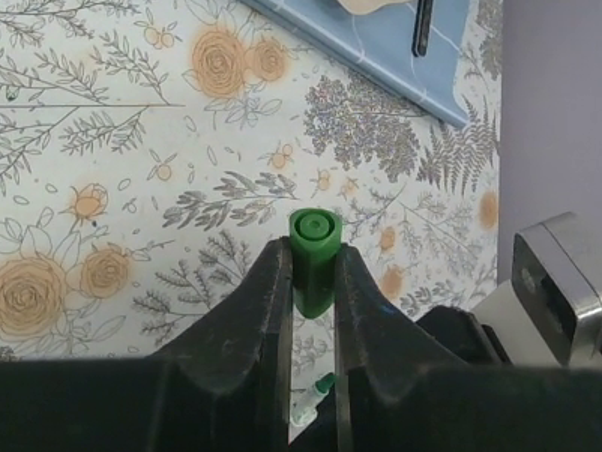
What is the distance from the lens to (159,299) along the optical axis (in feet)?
1.138

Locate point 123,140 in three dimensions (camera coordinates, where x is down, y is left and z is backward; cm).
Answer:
(-4.7, 9.6, -32.1)

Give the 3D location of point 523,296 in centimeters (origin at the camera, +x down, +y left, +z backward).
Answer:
(2.7, -8.7, -22.9)

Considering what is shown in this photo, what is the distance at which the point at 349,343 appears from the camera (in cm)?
9.0

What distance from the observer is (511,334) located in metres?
0.236

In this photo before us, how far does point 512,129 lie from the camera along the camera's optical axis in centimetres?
65.4

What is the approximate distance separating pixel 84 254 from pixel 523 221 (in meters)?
0.499

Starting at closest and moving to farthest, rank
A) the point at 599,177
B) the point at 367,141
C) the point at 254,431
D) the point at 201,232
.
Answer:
the point at 254,431
the point at 201,232
the point at 367,141
the point at 599,177

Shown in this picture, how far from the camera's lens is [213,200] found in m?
0.367

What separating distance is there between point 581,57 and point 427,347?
0.613 m

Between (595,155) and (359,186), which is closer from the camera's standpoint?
(359,186)

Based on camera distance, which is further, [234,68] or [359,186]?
[359,186]

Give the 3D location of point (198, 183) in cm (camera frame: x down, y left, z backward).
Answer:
(-2.6, 6.2, -35.8)

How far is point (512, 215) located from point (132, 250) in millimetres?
470

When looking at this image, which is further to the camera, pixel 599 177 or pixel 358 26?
pixel 599 177

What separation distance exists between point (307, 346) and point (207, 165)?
15.9cm

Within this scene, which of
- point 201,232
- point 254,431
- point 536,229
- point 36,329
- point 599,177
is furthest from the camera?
point 599,177

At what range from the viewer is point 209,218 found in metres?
0.366

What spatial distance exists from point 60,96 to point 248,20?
134mm

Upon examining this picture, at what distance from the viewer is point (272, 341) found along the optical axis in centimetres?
8.9

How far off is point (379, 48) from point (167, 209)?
0.219 metres

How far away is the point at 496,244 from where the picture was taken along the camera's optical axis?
0.632 meters

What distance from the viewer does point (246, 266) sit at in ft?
1.281
